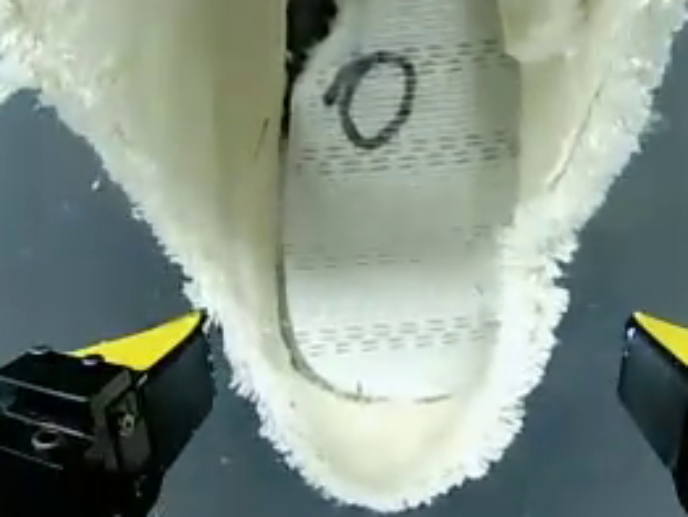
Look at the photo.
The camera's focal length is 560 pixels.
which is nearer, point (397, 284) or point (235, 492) point (397, 284)
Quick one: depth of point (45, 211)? 17 centimetres
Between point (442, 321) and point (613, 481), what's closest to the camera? point (442, 321)
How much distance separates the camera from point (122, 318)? 17 centimetres
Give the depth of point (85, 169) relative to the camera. 16 centimetres
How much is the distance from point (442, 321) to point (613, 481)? 10 centimetres
